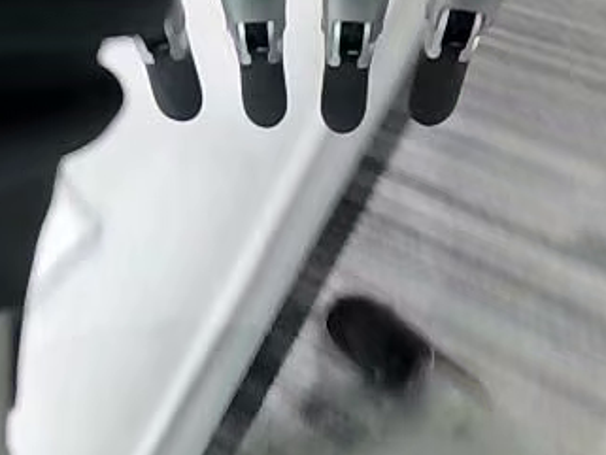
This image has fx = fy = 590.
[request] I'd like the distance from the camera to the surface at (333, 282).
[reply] 60.5 centimeters.
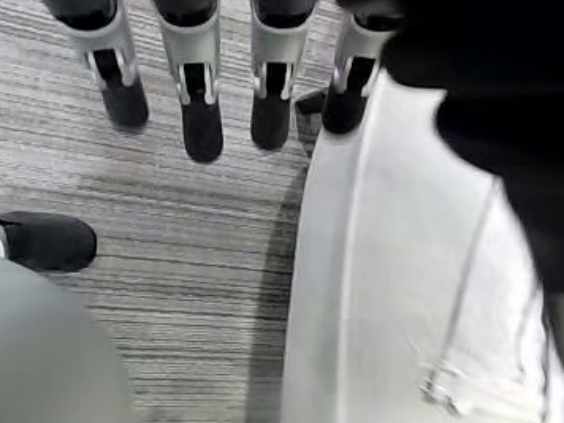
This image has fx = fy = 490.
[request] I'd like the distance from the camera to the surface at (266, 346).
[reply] 59.0 centimeters.
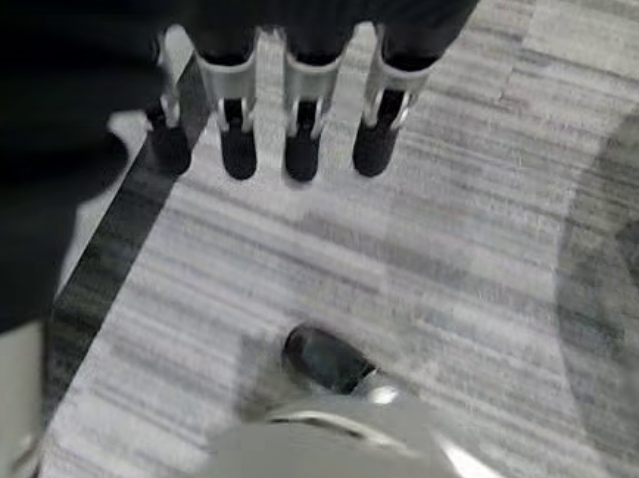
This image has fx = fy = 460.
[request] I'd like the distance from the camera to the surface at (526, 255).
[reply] 60.9 centimeters.
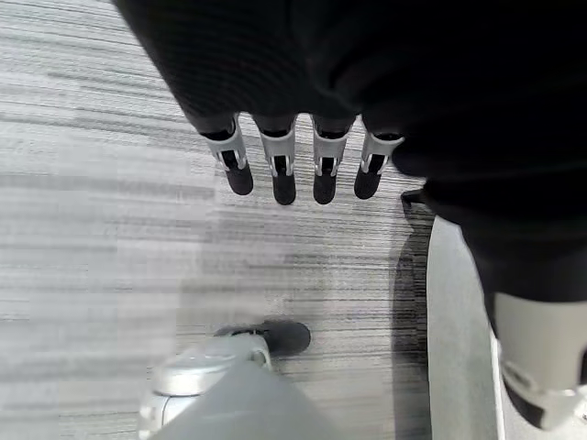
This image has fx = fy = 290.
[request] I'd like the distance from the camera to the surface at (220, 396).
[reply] 20.3 centimeters.
